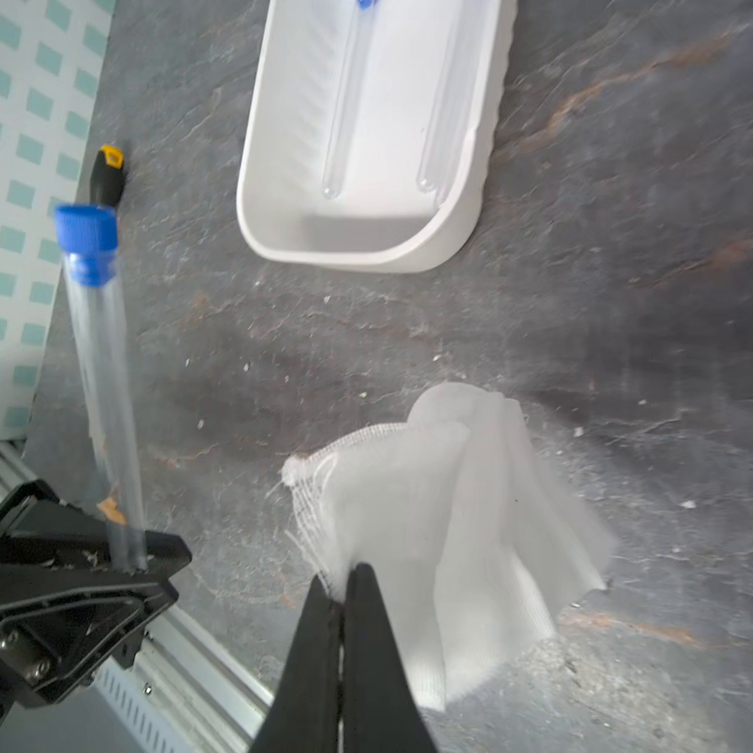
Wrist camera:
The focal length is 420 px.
In the gripper frame, what is the left/right and up/down move toward the blue cap at 85,223? (Unit: mm) No need to be exact. Return JSON. Count right and down as positive.

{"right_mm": -71, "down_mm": -68}

Given the gripper's current pointing direction, how far ahead of the fingertips is the blue cap at 85,223? (Unit: mm) No need to be exact. Return JSON.

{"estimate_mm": 57}

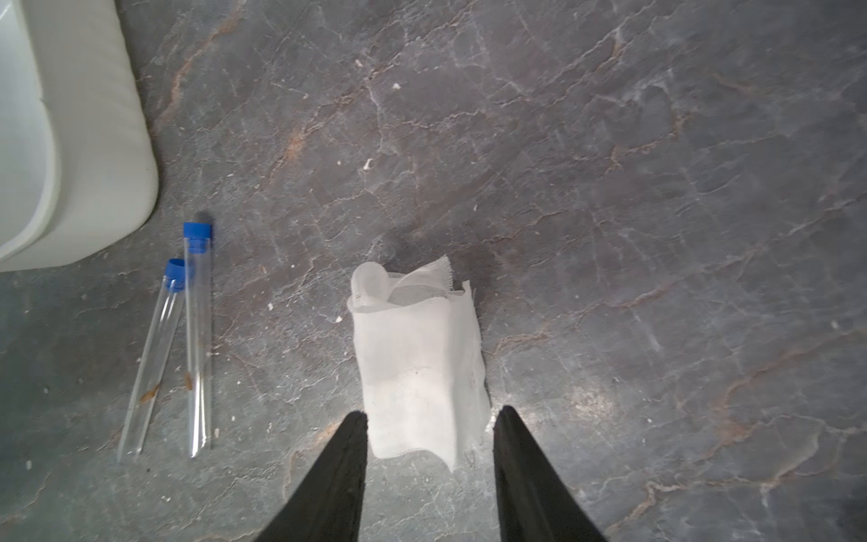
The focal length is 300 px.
Given the gripper's current pointing direction, how far ahead of the fingertips is the white cloth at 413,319? (Unit: mm) No need to be exact. Return JSON.

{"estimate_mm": 58}

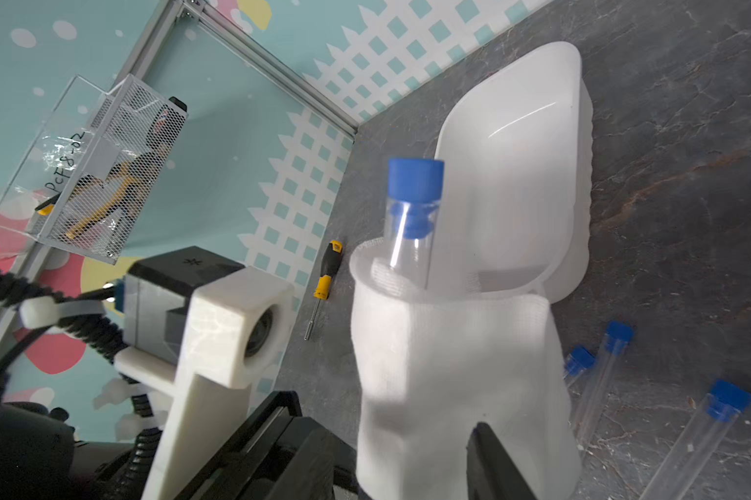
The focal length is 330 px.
Given the gripper's current pointing direction, how far ahead of the fingertips is the test tube at 727,399? (Unit: mm) No need to be exact. Return JSON.

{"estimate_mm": 77}

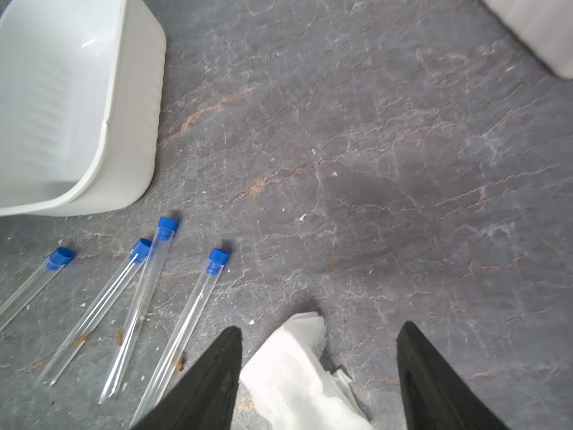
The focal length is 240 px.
Given the gripper's current pointing direction, how far ahead of the fingertips is the test tube at 62,256? (Unit: mm) No need to be exact. Return JSON.

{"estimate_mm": 137}

